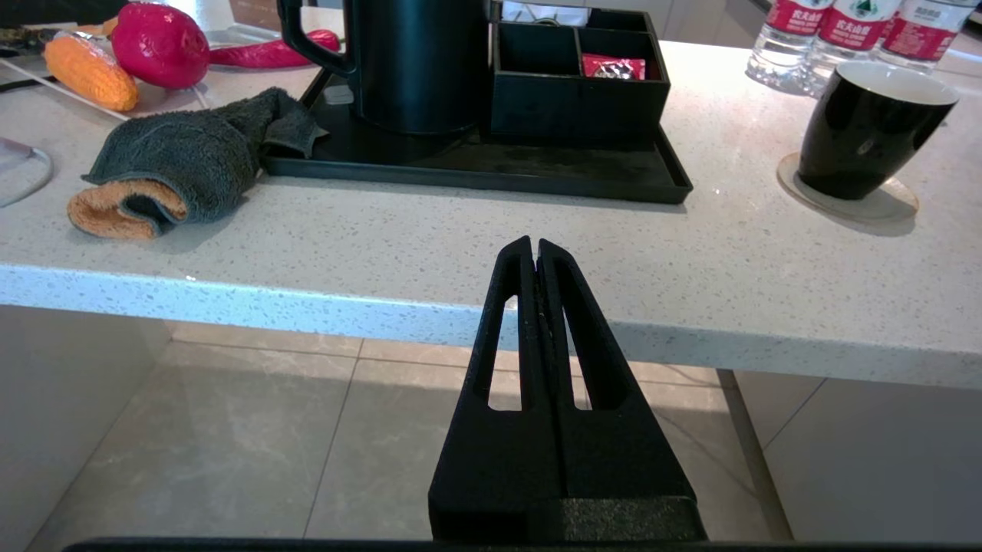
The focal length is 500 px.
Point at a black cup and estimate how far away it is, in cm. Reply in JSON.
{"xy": [867, 126], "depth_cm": 39.9}
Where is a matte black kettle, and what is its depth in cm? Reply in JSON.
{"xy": [419, 61], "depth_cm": 42.6}
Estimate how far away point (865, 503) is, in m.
0.866
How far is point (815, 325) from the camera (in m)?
0.332
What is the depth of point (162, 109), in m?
0.471
